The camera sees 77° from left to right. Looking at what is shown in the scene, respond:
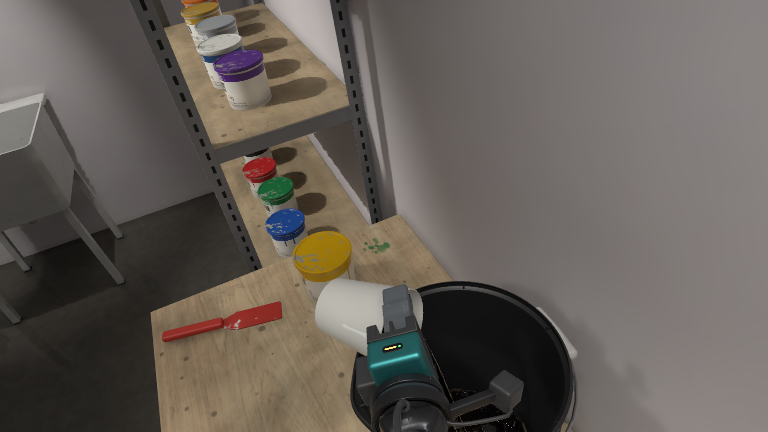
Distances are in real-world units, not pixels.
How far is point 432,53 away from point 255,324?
0.670 m

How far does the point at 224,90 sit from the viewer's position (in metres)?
1.258

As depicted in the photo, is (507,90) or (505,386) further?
(507,90)

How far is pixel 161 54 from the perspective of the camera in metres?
0.973

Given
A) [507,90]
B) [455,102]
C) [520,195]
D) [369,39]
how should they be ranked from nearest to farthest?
[507,90]
[520,195]
[455,102]
[369,39]

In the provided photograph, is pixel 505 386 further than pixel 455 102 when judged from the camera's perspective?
No

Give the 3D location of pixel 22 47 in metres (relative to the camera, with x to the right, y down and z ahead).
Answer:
(-1.687, -0.787, 2.259)

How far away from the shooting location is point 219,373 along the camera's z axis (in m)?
0.973

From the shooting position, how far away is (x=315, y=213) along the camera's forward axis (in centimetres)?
175.8

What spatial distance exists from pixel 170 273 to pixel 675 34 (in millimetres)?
2587

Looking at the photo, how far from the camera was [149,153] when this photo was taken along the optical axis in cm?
277.6

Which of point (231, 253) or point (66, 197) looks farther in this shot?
point (231, 253)

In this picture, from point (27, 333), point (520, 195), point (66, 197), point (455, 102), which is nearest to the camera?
point (520, 195)

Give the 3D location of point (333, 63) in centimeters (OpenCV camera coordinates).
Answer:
(-14.2, -42.9, 136.2)

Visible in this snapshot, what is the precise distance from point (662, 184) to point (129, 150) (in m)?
2.849

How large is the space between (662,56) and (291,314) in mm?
866

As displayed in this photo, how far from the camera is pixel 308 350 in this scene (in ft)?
3.241

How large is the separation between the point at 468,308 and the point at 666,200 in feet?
1.193

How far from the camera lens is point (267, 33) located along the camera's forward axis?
1.711m

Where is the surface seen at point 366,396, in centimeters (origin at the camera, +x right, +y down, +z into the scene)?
(-1.6, 16.9, 45.3)

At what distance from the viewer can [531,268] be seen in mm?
742

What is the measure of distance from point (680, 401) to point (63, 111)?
286.0 cm

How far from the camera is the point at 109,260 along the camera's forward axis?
2444 millimetres
